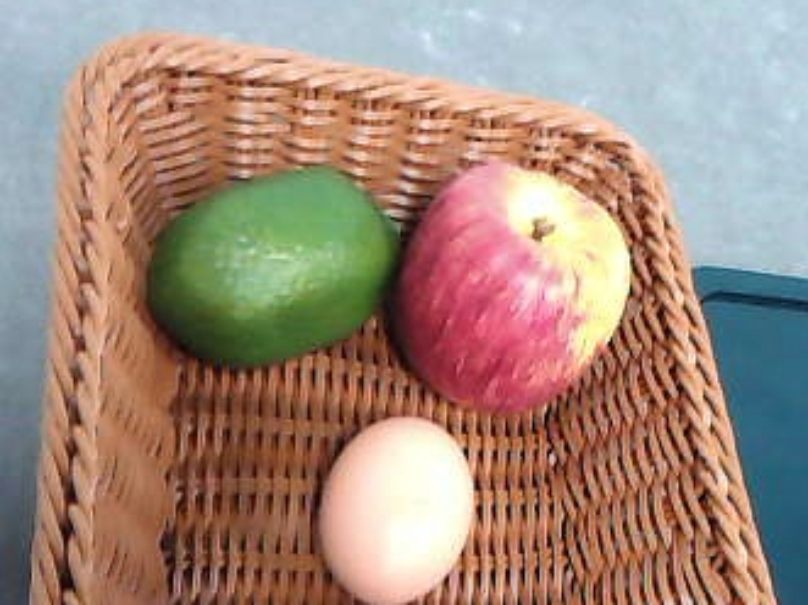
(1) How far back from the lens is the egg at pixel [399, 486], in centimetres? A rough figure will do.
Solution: around 31 cm
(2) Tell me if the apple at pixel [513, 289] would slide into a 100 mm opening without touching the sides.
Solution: yes
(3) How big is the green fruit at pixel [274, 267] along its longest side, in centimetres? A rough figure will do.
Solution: around 8 cm
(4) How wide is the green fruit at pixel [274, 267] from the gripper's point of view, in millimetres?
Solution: around 52 mm
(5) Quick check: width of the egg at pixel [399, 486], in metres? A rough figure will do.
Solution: around 0.04 m
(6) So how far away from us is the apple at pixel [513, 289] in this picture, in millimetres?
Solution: around 322 mm
